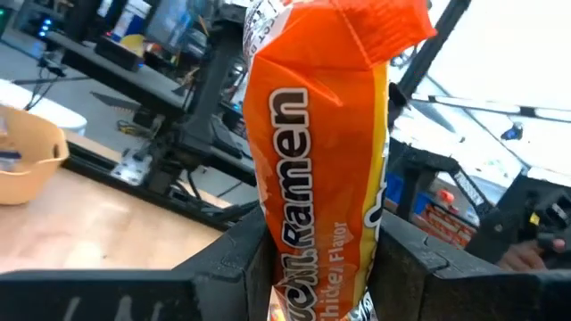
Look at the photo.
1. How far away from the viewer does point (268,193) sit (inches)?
2.7
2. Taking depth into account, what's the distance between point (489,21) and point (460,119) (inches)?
42.4
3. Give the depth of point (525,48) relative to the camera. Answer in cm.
284.8
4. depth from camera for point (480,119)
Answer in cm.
337.1
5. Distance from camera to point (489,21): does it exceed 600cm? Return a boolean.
false
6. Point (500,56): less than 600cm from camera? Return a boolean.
true
